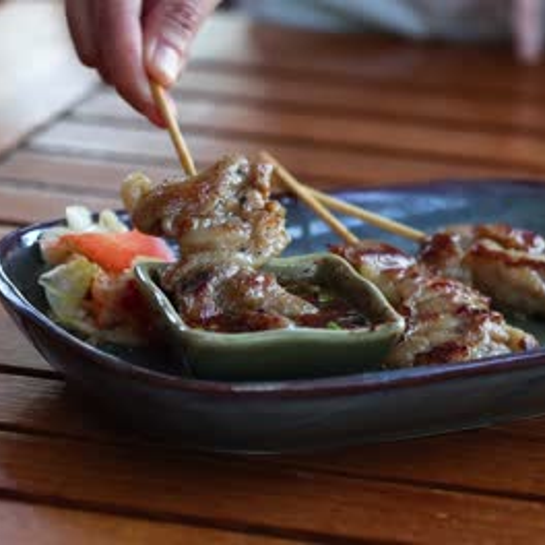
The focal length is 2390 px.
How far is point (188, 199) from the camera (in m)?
0.921
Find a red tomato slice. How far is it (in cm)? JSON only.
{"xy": [118, 248], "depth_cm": 93.8}
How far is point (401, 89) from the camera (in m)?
1.307
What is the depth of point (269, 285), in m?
0.882
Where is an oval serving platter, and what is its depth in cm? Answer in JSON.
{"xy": [422, 391], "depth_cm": 83.1}
